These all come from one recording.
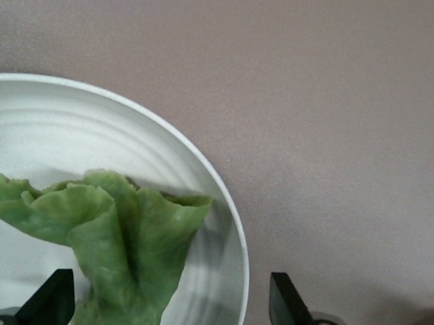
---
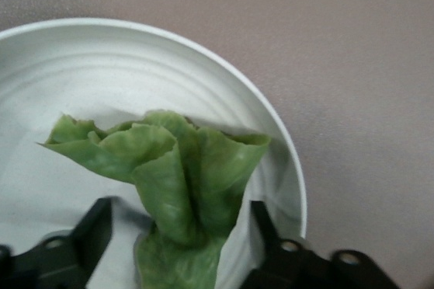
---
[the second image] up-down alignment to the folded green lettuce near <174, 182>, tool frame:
up 3.2 centimeters
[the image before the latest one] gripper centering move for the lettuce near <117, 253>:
left 2.2 centimeters, then up 2.4 centimeters
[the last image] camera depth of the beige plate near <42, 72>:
13.7 centimeters
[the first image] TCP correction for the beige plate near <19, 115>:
left 6.6 centimeters, then up 8.4 centimeters
